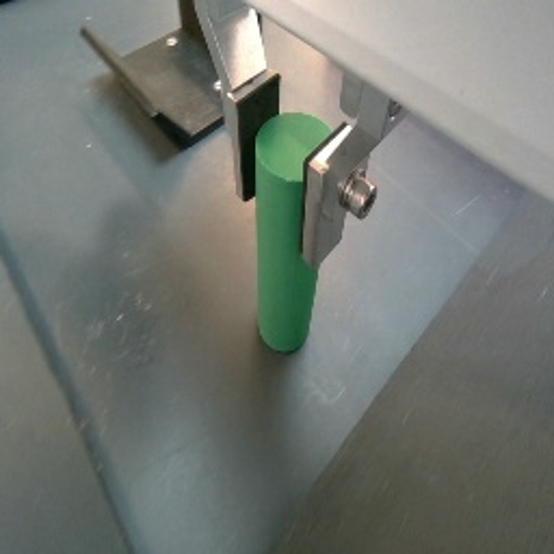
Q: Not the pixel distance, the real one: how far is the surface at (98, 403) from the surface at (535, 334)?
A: about 8.7 inches
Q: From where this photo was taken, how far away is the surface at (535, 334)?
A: about 6.1 inches
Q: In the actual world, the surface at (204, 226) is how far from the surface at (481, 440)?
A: about 7.4 inches
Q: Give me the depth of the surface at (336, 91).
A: about 12.6 inches
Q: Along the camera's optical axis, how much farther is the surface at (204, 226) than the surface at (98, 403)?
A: about 2.3 inches
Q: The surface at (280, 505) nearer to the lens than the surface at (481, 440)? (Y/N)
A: N
